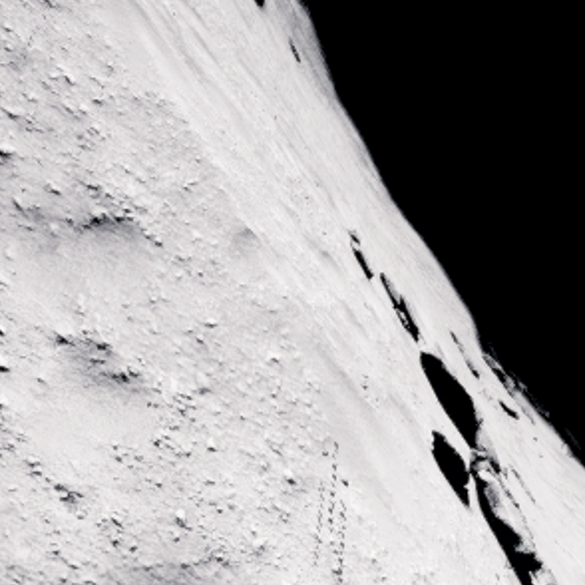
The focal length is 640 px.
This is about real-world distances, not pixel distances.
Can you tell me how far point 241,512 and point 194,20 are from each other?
22.9ft

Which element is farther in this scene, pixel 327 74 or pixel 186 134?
pixel 327 74

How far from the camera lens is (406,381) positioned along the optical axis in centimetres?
952

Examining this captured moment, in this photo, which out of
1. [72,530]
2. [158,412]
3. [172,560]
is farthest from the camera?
[158,412]

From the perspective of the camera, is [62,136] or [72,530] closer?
[72,530]

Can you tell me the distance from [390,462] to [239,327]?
6.29 feet

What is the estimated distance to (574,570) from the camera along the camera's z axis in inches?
641

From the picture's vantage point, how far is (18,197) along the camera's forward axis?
12.6 ft

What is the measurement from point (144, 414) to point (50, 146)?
6.30ft

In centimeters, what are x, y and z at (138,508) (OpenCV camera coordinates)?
(-80, 104, 344)

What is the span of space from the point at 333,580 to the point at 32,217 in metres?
2.84

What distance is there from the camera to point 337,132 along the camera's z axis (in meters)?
20.2

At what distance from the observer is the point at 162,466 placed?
146 inches

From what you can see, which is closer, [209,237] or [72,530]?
[72,530]

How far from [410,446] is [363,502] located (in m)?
2.22

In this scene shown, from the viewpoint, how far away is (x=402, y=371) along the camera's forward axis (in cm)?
968

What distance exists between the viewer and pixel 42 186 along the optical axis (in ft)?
13.1

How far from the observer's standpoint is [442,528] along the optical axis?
20.7 ft

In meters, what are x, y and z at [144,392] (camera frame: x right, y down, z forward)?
(-0.90, 0.56, 3.91)

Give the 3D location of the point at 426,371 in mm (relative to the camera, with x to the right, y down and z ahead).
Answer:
(2295, 1246, 12219)

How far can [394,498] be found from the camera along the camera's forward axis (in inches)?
212

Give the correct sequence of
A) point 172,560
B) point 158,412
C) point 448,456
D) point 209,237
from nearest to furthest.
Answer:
point 172,560 < point 158,412 < point 209,237 < point 448,456

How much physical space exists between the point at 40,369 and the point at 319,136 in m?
14.4
